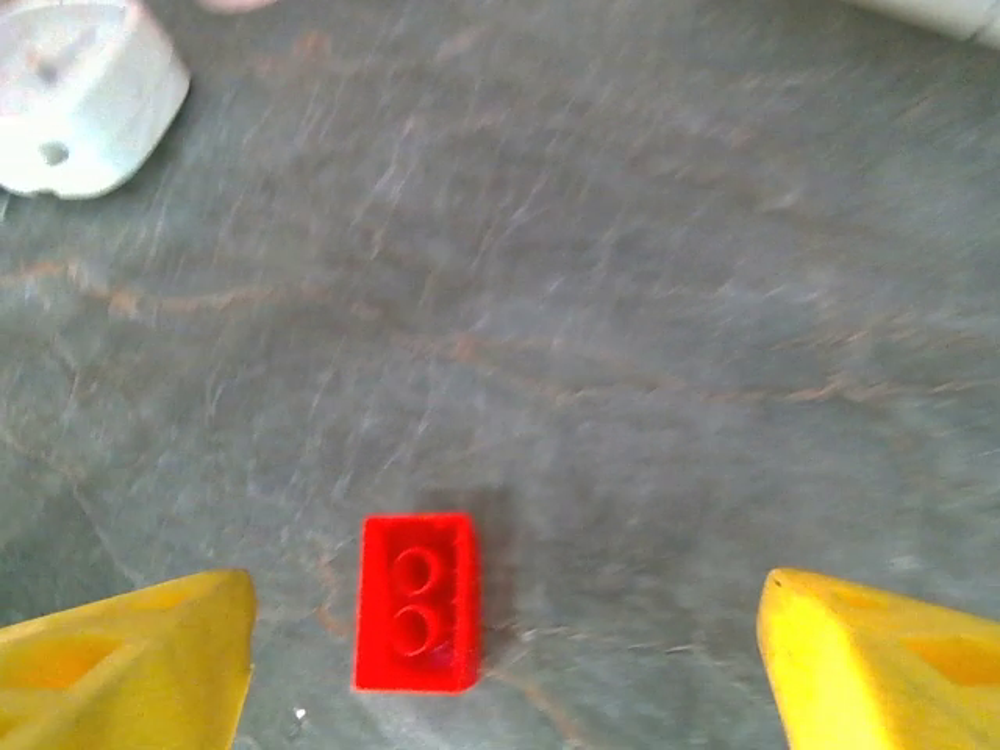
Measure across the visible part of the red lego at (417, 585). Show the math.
True span ≈ 4.8 cm
Edges: (417, 514), (417, 692)
Apparent span = 692 - 514 = 178 px
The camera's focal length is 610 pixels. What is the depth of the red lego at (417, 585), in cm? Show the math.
Distance = focal length · true span / apparent span = 610 · 4.8 / 178 = 16.4 cm
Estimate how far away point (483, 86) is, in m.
0.26
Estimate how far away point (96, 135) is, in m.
0.26
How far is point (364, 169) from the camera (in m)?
0.26
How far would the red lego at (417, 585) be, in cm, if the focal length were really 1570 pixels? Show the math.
Distance = focal length · true span / apparent span = 1570 · 4.8 / 178 = 42.3 cm
